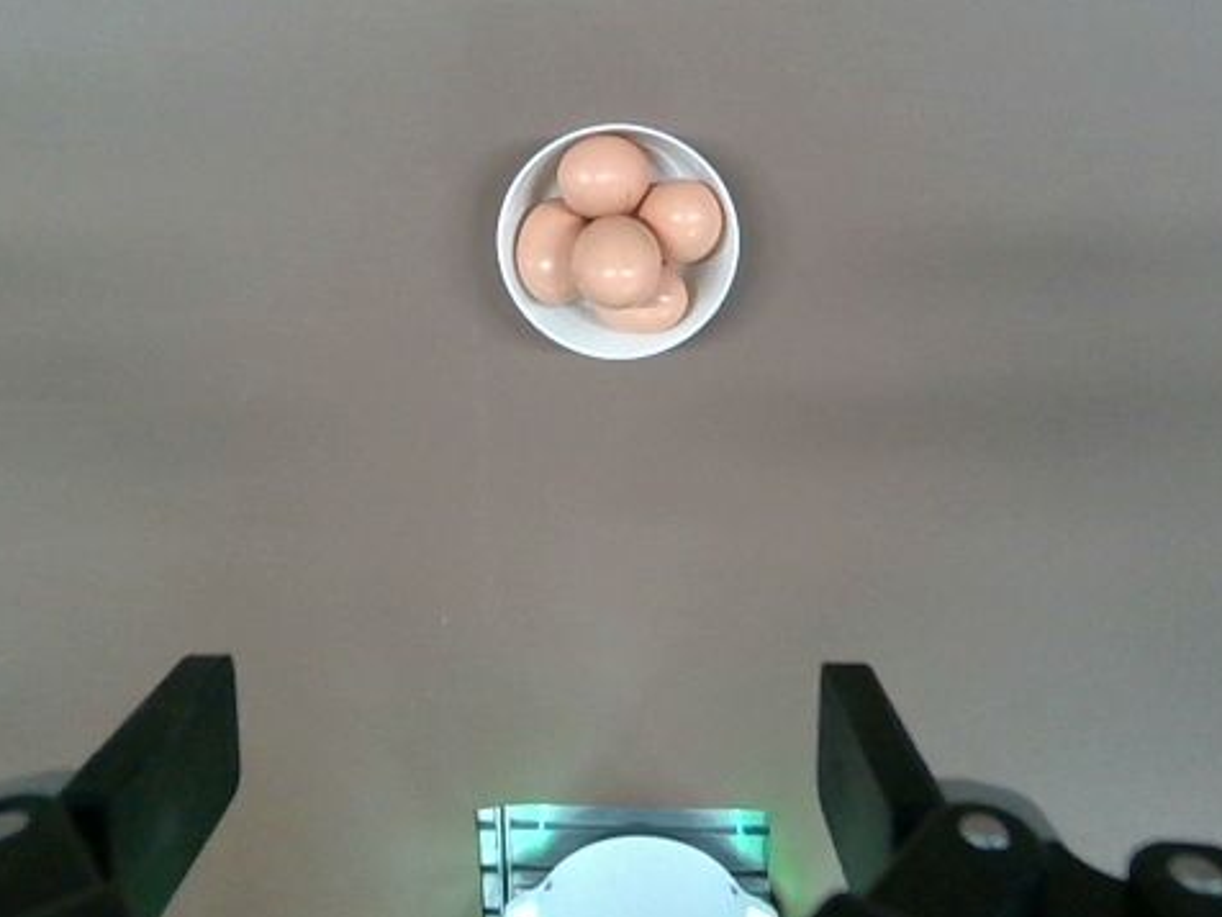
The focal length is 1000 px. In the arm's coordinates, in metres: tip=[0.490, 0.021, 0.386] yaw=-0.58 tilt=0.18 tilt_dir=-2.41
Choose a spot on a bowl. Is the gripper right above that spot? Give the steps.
Bowl: at (571, 324)
Where the gripper would land: (602, 254)
Offset right in the image: about -0.019 m
Offset up in the image: about -0.045 m
Image right, in the arm's axes = (cos(yaw), sin(yaw)) = (cos(-0.58), sin(-0.58)) = (0.836, -0.548)
Image up, in the arm's axes = (-sin(yaw), cos(yaw)) = (0.548, 0.836)
Move = offset right * image right + offset up * image up = -0.019 * (0.836, -0.548) + (-0.045) * (0.548, 0.836) = (-0.041, -0.027) m
Goal = tip + move = (0.490, 0.021) + (-0.041, -0.027) = (0.449, -0.006) m
Length of the move = sqrt((-0.041)^2 + (-0.027)^2) = 0.049 m
Lined up (within 0.02 m)? 0.049 >= 0.02, so no
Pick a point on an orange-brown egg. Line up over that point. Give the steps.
Orange-brown egg: at (553, 227)
Where the gripper would land: (602, 254)
Offset right in the image: about -0.025 m
Offset up in the image: about 0.007 m
Image right, in the arm's axes = (cos(yaw), sin(yaw)) = (cos(-0.58), sin(-0.58)) = (0.836, -0.548)
Image up, in the arm's axes = (-sin(yaw), cos(yaw)) = (0.548, 0.836)
Move = offset right * image right + offset up * image up = -0.025 * (0.836, -0.548) + 0.007 * (0.548, 0.836) = (-0.017, 0.020) m
Goal = tip + move = (0.490, 0.021) + (-0.017, 0.020) = (0.473, 0.041) m
Length of the move = sqrt((-0.017)^2 + 0.020^2) = 0.026 m
Lined up before moving (within 0.02 m)? 0.026 >= 0.02, so no
